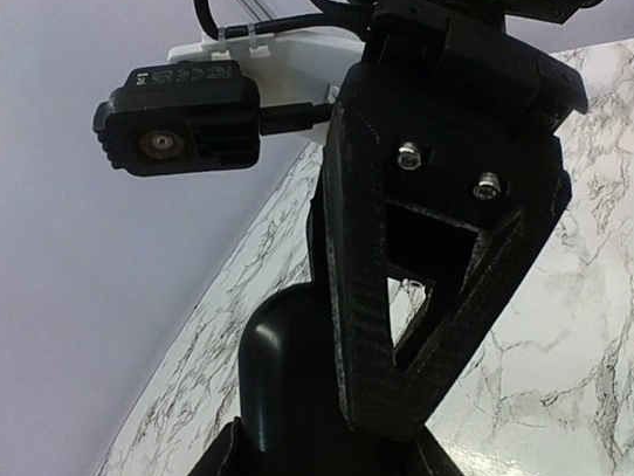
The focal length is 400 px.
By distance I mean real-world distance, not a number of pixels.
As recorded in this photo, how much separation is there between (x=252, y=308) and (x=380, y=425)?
1.601 feet

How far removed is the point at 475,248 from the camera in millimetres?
93

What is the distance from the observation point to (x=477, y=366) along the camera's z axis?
283mm

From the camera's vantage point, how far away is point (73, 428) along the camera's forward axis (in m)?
0.543

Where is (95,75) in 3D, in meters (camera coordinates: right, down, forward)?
(-0.383, -0.279, 0.569)

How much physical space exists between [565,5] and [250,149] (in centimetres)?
13.7

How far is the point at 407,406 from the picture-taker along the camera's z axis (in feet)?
0.250

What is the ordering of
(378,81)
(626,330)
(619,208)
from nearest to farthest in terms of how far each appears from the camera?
(378,81), (626,330), (619,208)

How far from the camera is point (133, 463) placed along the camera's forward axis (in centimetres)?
48.2

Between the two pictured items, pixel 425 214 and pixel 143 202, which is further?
pixel 143 202

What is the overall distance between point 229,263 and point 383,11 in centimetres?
63.3

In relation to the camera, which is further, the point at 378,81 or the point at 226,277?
the point at 226,277

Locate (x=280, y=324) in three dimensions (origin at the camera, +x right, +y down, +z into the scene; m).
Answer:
(-0.008, 0.020, 0.088)

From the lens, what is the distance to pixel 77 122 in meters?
0.558

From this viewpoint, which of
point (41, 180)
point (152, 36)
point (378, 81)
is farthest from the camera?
point (152, 36)

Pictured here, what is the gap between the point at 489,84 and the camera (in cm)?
8.7

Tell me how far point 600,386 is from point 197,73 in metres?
0.291

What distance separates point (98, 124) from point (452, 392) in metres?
0.293

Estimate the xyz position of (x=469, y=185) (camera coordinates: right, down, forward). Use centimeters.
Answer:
(3.6, -1.2, 8.7)

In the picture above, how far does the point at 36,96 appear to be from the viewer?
1.670 feet

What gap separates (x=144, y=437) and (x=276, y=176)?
55.0 centimetres

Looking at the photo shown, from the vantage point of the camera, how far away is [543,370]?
0.799 feet

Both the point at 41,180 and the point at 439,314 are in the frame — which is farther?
the point at 41,180
